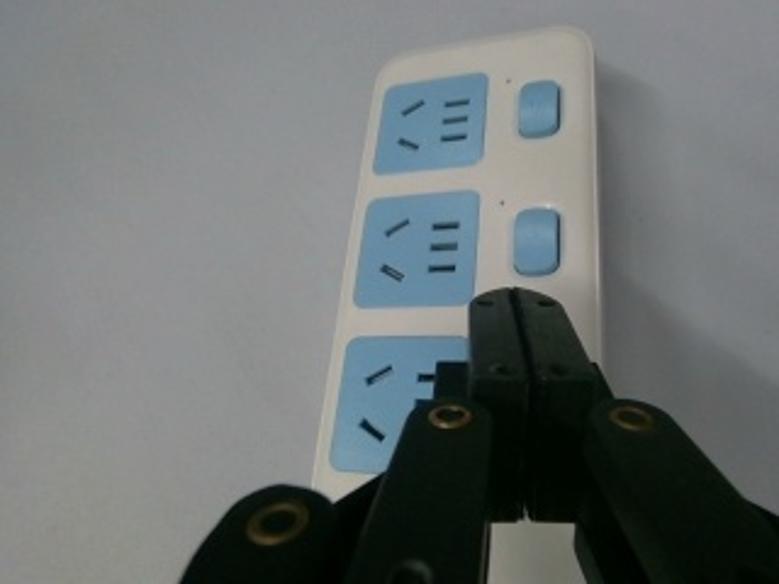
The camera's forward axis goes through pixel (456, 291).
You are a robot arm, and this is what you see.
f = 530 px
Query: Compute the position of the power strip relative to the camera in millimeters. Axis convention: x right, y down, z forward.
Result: [5, -18, 143]
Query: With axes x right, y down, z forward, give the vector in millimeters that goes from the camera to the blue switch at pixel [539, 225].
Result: [21, -17, 136]
